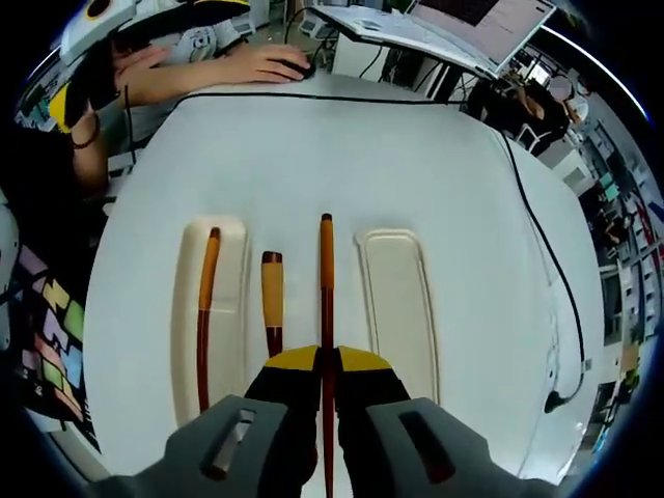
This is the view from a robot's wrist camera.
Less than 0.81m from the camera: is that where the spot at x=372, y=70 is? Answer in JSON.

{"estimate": false}

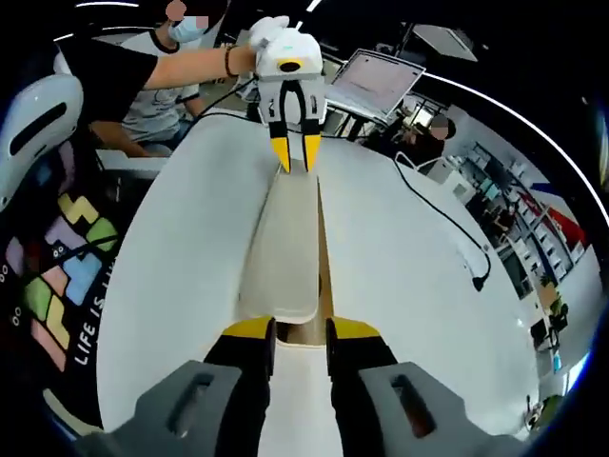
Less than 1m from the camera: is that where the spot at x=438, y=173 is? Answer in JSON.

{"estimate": false}

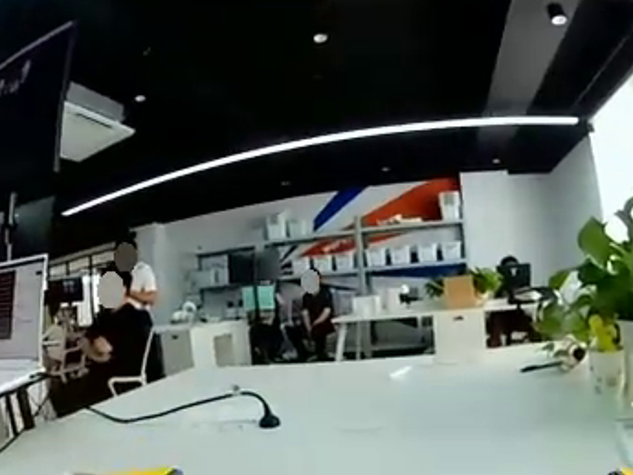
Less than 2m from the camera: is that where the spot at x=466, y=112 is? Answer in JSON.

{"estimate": false}

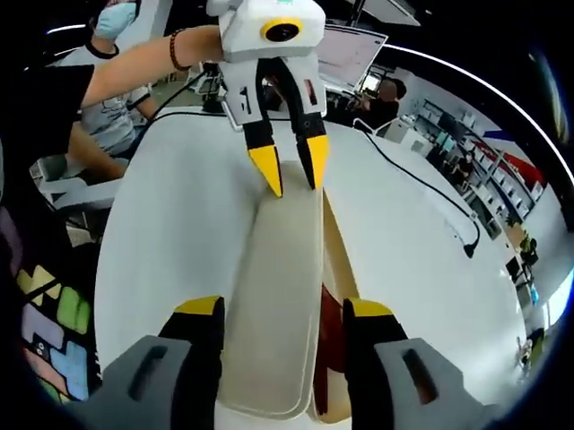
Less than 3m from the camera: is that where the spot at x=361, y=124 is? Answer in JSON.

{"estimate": true}

